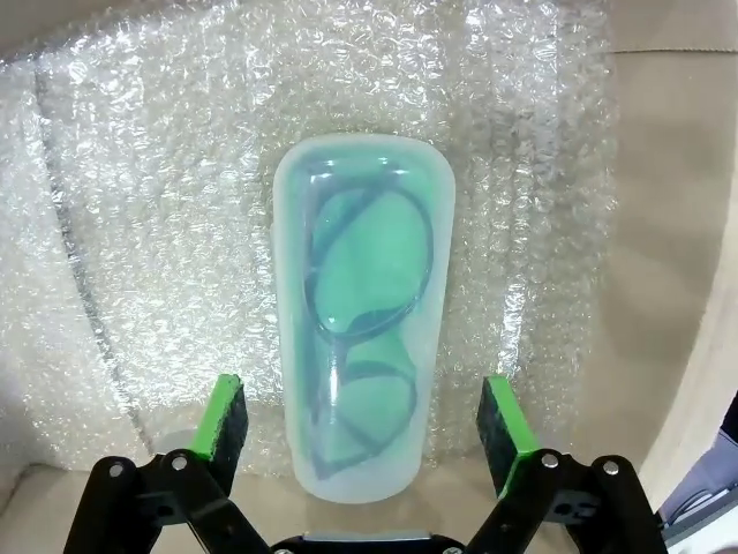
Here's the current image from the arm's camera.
the case seen at (363, 313) depth:
15.1 cm
more remote of point (189, 502) and point (566, 96):
point (566, 96)
point (93, 528) vs point (364, 169) closest:
point (93, 528)
point (669, 85) range from camera:
8.9 cm
point (469, 174) depth estimate:
15.1 cm
